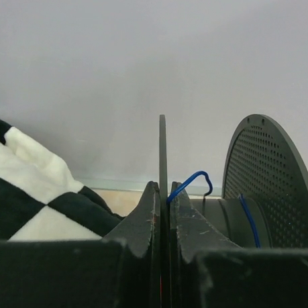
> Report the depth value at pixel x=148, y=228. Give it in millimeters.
It's about 88mm away.
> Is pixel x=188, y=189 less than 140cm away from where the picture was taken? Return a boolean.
True
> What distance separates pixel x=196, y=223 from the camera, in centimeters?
9.2cm.
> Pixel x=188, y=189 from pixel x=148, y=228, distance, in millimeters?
It's about 586mm.
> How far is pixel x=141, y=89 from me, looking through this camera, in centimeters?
About 46.1cm from the camera.
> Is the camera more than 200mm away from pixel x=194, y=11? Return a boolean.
True
